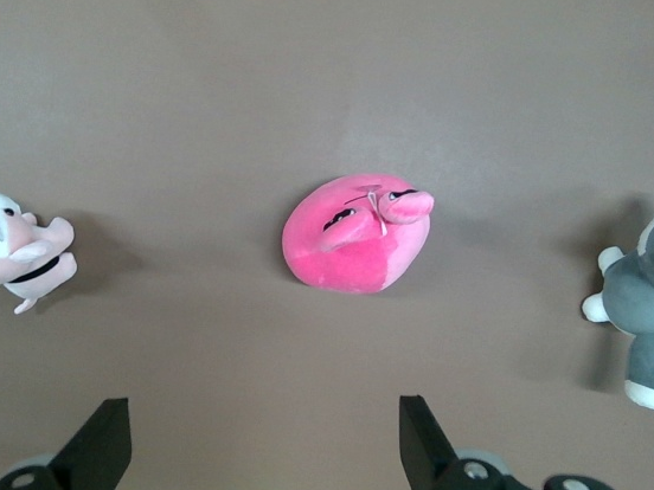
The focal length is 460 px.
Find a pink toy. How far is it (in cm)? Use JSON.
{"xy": [357, 232], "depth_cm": 47.9}
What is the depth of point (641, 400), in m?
0.583
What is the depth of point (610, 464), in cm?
69.1
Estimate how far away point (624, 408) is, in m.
0.683
